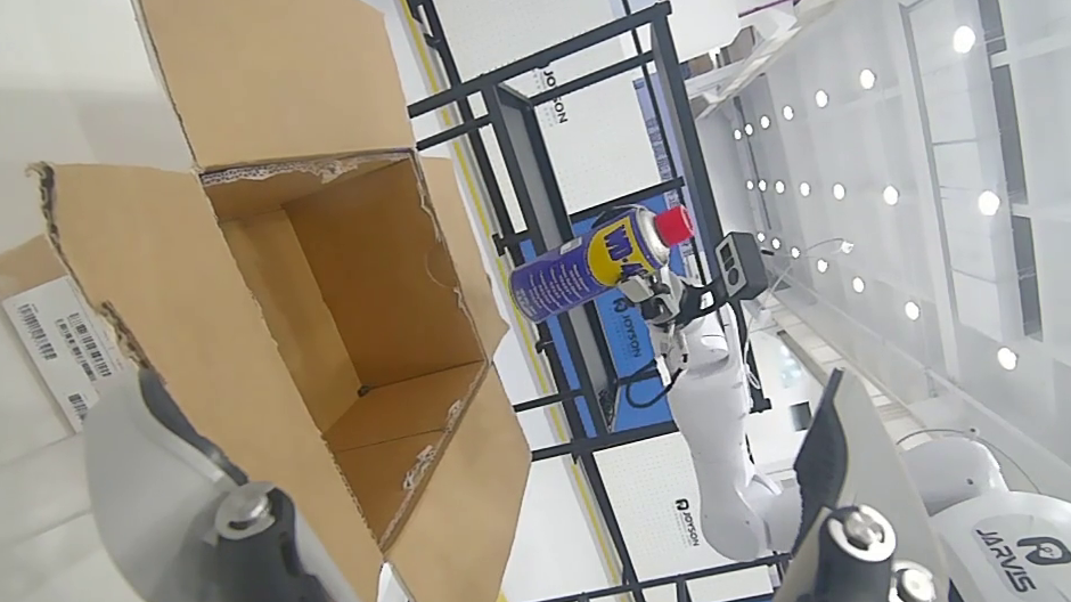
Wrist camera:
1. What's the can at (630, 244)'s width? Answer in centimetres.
The can at (630, 244) is roughly 5.9 centimetres across.
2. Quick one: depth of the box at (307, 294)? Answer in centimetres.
The box at (307, 294) appears at a camera distance of 55.7 centimetres.
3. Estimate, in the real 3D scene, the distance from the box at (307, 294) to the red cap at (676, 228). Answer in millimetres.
The red cap at (676, 228) lies at a distance from the box at (307, 294) of about 377 millimetres.
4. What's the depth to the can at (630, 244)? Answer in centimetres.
The can at (630, 244) is at a depth of 51.8 centimetres.
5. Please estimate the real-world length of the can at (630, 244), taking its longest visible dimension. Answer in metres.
Based on the photo, the length of the can at (630, 244) is estimated at 0.195 metres.
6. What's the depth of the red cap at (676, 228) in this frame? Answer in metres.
The red cap at (676, 228) is at a depth of 0.516 metres.
